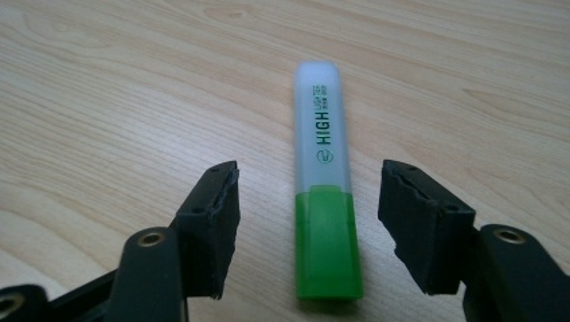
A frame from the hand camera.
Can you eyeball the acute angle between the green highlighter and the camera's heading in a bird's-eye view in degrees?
0°
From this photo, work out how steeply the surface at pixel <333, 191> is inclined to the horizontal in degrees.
4°
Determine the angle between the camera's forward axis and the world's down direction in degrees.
31°
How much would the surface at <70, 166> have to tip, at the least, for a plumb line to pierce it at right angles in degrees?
0°
